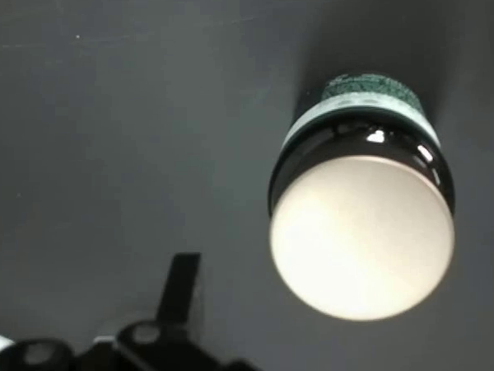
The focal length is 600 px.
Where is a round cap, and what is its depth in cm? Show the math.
Pixel: (361, 219)
Endpoints: (270, 237), (454, 237)
Apparent size = 454 - 270 = 184 px
True size ~ 5.3 cm
Distance = focal length * true size / apparent size = 600 * 5.3 / 184 = 17.3 cm
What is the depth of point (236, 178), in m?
0.31
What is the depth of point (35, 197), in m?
0.33
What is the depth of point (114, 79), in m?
0.30
